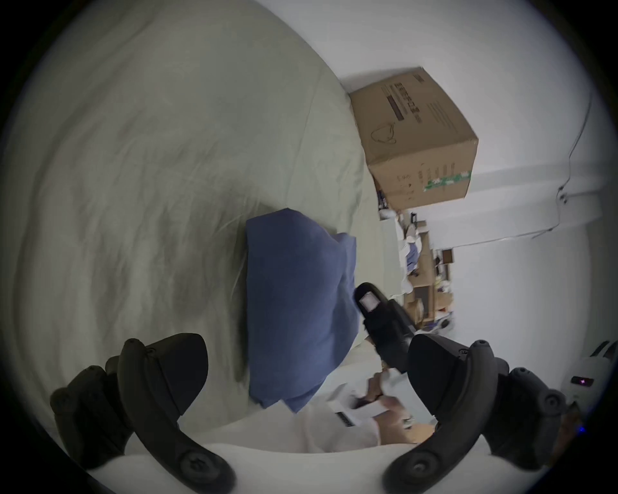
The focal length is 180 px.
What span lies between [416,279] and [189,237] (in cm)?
162.7

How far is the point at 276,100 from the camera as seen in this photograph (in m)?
0.244

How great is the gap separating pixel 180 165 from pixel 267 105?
7.37 inches

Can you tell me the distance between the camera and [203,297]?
0.417 feet

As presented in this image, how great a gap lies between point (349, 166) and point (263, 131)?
32.0 centimetres

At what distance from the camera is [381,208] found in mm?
707

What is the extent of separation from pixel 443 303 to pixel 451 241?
0.998 metres

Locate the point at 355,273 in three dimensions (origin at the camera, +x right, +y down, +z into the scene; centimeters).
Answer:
(10.0, 5.7, 38.7)

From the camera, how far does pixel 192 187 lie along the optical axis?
13.0 cm

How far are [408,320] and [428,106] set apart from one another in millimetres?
897

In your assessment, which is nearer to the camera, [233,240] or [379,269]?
[233,240]

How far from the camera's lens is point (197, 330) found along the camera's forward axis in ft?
0.380

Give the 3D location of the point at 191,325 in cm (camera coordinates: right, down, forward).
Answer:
(-9.0, 6.0, 11.3)

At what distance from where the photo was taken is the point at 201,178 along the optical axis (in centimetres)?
13.8

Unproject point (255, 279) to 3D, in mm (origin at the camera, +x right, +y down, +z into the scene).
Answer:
(-46, 28, 150)

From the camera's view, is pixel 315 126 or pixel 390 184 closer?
pixel 315 126

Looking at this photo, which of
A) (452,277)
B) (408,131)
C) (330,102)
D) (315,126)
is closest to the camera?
(315,126)

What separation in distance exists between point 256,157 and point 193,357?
0.207 metres

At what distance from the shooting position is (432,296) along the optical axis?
1.944 meters

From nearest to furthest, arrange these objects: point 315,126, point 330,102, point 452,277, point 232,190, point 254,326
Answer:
point 254,326 → point 232,190 → point 315,126 → point 330,102 → point 452,277

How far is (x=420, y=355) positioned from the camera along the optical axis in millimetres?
68

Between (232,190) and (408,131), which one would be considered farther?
(408,131)

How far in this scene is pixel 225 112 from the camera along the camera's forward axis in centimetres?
16.0
